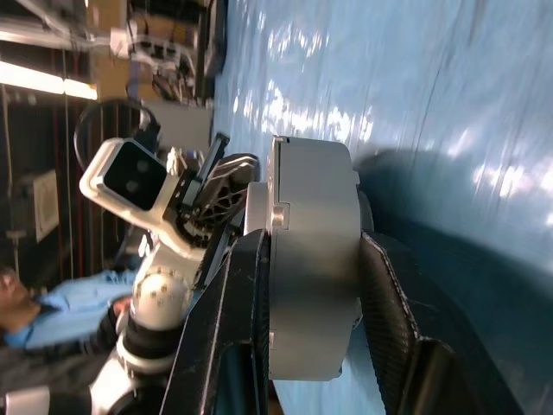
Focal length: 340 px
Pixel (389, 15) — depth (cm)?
13.1cm
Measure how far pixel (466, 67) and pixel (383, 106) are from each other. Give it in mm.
40mm
